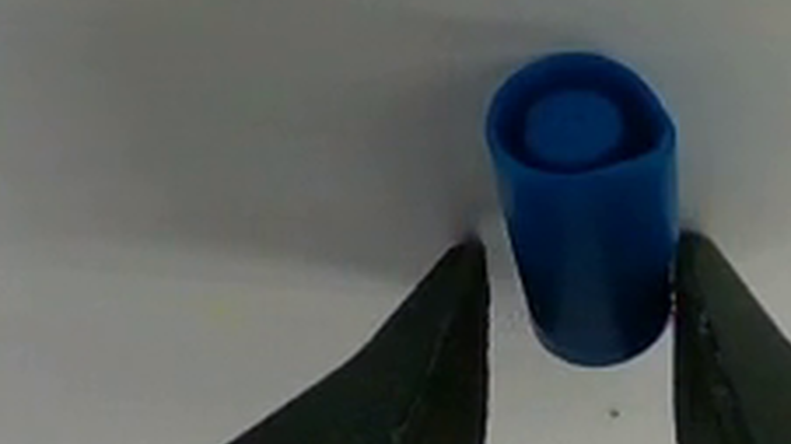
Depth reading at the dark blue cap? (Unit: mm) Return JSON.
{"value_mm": 122}
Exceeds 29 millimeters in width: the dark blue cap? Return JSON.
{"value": false}
